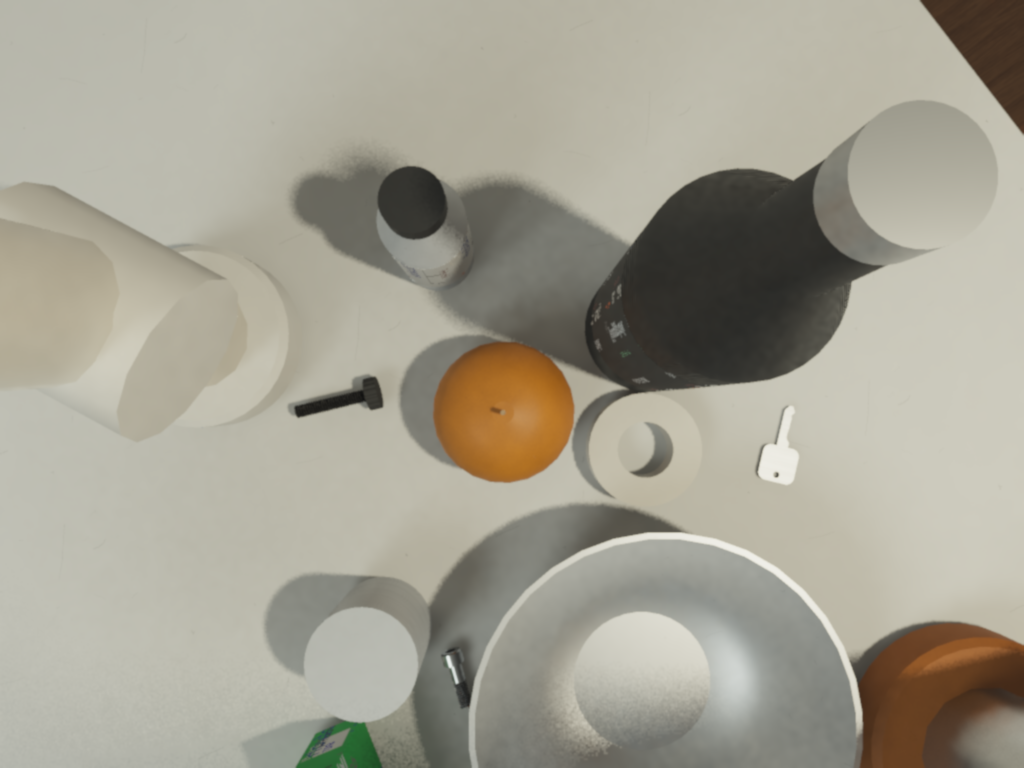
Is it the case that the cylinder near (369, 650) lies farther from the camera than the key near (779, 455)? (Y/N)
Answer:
N
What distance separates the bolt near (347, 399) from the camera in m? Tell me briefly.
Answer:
Roughly 0.435 metres from the viewpoint.
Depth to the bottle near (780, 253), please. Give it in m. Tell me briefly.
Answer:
Estimated at 0.191 metres.
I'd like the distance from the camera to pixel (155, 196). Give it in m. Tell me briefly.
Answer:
Maybe 0.452 metres.
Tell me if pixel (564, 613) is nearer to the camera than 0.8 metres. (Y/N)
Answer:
Y
